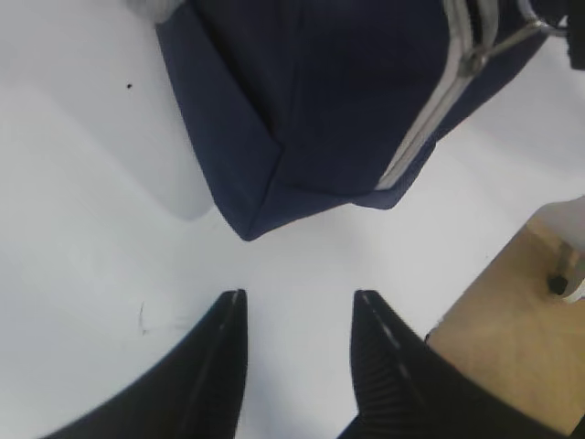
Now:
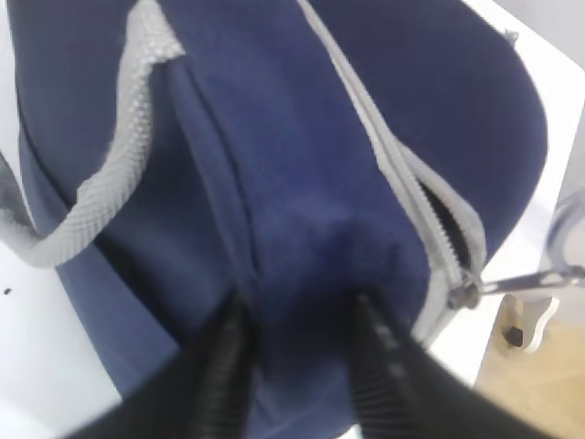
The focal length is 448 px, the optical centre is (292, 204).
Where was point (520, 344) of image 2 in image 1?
[561, 292]
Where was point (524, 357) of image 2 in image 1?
[561, 305]
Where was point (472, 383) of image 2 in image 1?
[476, 270]
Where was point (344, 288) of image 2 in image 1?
moved
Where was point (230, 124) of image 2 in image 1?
out of view
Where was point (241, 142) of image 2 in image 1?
out of view
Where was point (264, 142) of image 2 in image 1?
out of view
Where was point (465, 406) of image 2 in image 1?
on the gripper
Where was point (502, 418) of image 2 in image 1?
on the gripper
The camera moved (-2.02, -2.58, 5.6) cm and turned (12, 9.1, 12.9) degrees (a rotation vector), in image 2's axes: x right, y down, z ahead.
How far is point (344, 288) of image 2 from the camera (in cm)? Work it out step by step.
Match in image 1: it moved, so can't triangulate
Depth by eye ≈ 10.3 cm
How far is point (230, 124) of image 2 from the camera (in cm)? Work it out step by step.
Match in image 1: out of view, so can't triangulate
Depth by eye ≈ 9.7 cm
